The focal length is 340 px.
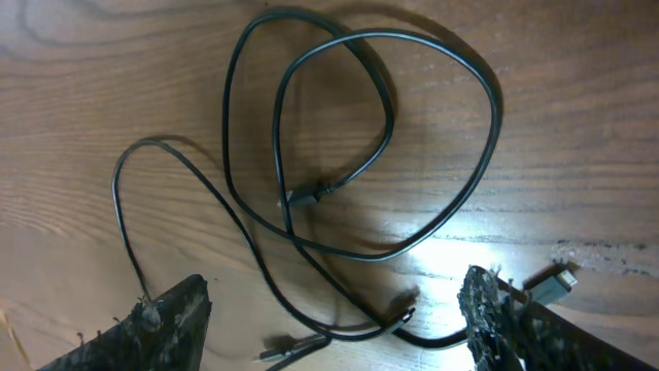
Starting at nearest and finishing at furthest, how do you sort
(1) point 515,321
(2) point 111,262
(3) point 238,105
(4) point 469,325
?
(1) point 515,321 → (4) point 469,325 → (3) point 238,105 → (2) point 111,262

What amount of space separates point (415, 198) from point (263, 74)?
0.405 ft

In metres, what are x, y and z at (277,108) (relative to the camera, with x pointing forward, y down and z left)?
(0.211, -0.047, 0.031)

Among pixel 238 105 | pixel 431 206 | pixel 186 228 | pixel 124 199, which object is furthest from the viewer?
pixel 124 199

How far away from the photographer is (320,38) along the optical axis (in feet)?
0.62

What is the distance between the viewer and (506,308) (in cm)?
7.3

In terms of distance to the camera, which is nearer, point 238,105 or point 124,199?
point 238,105

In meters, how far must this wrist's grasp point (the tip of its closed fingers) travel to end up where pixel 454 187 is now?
0.11

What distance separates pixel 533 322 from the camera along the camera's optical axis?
0.210ft

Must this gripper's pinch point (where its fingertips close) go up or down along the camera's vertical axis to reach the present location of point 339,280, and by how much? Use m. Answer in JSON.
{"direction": "down", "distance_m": 0.035}

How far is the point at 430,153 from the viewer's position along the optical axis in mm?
179

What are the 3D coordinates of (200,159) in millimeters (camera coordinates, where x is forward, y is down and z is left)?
(271, -20, 103)

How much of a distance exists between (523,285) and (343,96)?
143mm

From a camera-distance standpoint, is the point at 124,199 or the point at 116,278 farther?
the point at 116,278

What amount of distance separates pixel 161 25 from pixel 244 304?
24.0 cm

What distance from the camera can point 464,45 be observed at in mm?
155

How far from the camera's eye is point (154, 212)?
0.33m

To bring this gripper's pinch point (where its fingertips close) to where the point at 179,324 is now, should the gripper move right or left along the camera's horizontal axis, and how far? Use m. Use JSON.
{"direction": "left", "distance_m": 0.035}

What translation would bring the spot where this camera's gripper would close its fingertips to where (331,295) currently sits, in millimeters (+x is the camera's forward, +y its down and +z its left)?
(154, 48, -4)

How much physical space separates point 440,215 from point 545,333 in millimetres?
129

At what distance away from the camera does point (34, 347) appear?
0.76 meters

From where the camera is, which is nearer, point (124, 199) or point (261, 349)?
point (261, 349)

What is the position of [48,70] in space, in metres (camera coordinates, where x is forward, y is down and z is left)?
(0.344, -0.118, 0.289)

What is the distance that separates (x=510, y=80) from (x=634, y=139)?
54 mm

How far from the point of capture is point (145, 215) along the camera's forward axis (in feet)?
1.11

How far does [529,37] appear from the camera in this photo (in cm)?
14.2

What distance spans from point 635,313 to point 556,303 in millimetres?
30
